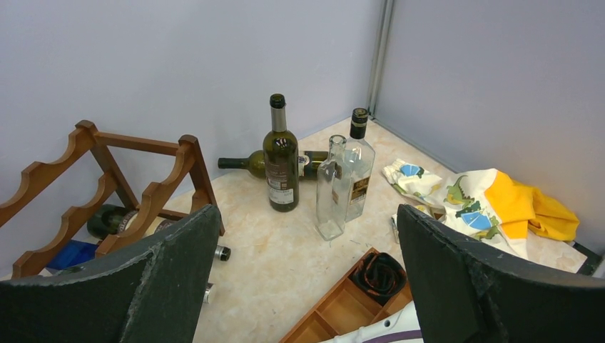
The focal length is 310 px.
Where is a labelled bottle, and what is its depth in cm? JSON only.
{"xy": [280, 143], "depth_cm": 61.6}
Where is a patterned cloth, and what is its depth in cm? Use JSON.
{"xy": [486, 205], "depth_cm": 64.9}
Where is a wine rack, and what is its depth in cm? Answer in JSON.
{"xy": [89, 139], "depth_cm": 55.6}
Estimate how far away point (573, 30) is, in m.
0.580
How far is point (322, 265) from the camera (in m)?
0.644
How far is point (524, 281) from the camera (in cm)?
6.2
